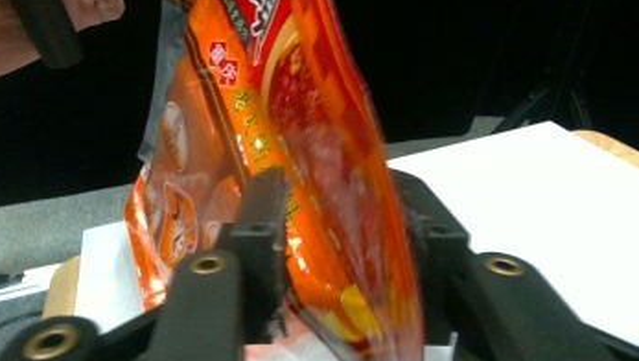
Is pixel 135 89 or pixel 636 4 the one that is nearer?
pixel 135 89

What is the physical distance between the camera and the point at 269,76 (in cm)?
15.1

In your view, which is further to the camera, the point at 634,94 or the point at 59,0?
the point at 634,94

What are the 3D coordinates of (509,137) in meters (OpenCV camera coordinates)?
(0.204, -0.047, 0.446)

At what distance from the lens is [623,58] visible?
3.875 feet

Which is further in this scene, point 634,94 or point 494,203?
point 634,94

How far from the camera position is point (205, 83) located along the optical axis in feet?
0.596

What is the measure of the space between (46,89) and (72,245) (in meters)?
0.525

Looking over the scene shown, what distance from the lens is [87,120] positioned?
1045 millimetres

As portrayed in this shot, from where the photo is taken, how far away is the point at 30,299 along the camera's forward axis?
1051 millimetres

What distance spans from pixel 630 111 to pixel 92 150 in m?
1.545

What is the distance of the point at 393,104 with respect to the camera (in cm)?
124.3

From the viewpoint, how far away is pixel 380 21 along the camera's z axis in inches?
42.23

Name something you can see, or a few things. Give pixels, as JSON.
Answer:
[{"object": "bag", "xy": [308, 148]}]

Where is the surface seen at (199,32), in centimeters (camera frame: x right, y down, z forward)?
(-5.5, -6.8, 18.1)

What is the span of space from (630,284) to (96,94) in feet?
3.645

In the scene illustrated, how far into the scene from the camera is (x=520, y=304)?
0.204 feet

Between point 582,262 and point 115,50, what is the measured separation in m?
1.017
